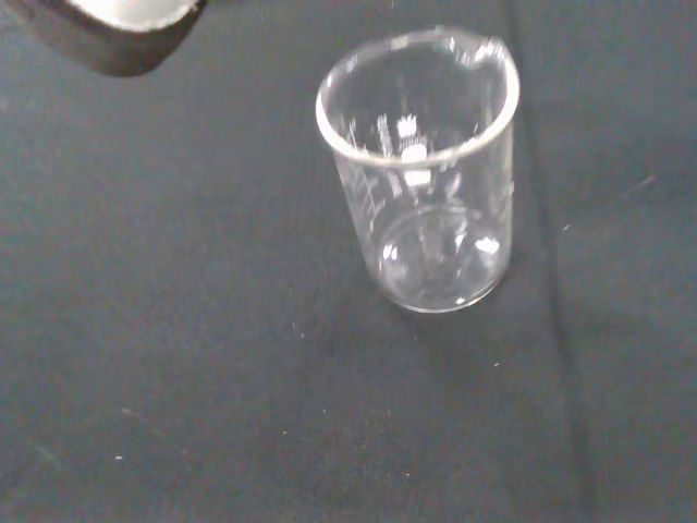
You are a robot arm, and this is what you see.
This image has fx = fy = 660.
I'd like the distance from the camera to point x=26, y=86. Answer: 42.7 cm.
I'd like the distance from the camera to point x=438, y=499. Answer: 23.6 cm.
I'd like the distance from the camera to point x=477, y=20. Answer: 39.2 cm.
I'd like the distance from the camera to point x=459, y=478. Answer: 24.0 cm.
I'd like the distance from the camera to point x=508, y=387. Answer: 25.7 cm.
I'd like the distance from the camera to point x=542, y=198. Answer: 30.9 cm.
